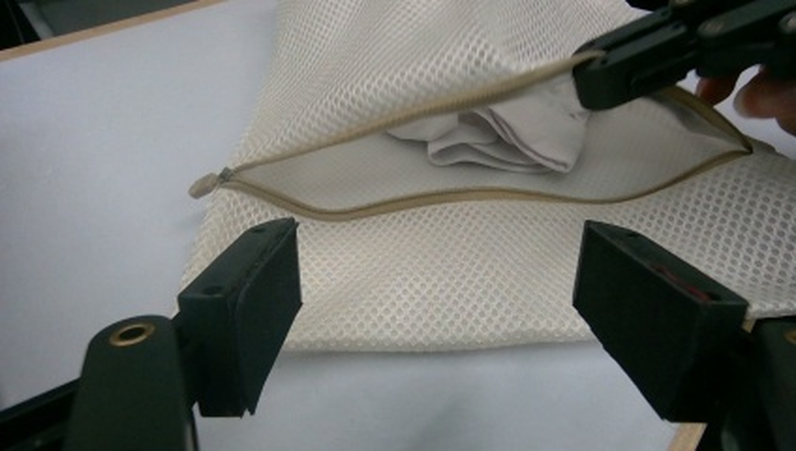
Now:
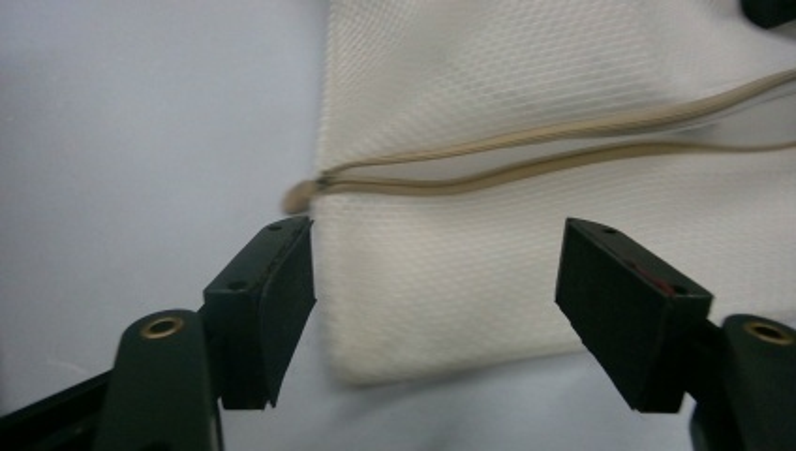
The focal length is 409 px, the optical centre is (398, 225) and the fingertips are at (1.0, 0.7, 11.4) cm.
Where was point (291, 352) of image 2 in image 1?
[273, 358]
